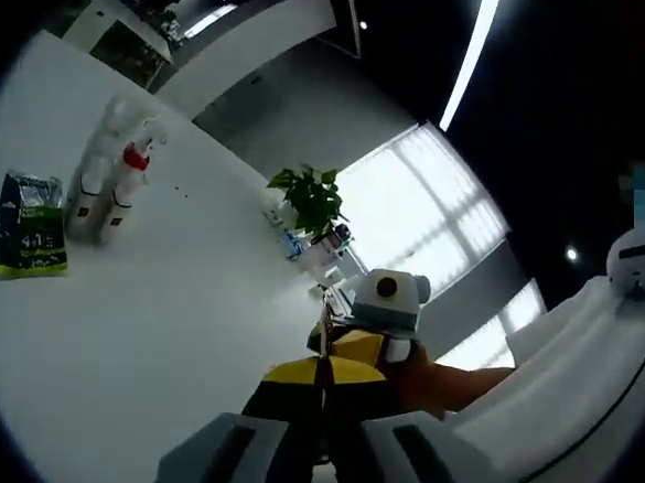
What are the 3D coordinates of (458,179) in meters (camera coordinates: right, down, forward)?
(1.602, -0.752, 2.360)

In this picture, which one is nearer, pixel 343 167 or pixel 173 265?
pixel 173 265

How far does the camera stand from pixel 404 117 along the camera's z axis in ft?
8.349

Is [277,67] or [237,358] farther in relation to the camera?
[277,67]

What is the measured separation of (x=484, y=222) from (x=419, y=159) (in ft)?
3.516

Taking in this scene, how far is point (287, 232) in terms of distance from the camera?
1063 millimetres

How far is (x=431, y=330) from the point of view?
2169 mm

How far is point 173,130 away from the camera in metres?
0.648

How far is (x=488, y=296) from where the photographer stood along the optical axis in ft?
6.871

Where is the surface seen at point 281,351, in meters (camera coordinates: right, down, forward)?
(-0.091, 0.244, 0.475)

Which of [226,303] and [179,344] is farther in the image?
[226,303]

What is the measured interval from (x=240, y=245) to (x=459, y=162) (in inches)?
108.39

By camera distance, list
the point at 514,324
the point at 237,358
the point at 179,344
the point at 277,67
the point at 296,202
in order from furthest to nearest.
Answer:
the point at 277,67 → the point at 514,324 → the point at 296,202 → the point at 237,358 → the point at 179,344

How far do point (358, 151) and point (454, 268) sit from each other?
67.40 inches

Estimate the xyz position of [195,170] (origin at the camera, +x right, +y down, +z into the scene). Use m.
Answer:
(-0.412, -0.236, 0.656)

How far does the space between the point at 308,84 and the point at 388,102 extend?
1177mm

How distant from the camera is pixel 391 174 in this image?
2515mm

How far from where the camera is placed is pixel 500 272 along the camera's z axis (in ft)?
6.904

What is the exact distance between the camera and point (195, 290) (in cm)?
35.8

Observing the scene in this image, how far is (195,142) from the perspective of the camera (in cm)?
79.6

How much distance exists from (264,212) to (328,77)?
283.2cm

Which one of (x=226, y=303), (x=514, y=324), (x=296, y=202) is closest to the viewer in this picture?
(x=226, y=303)

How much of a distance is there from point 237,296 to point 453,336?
247.6 centimetres
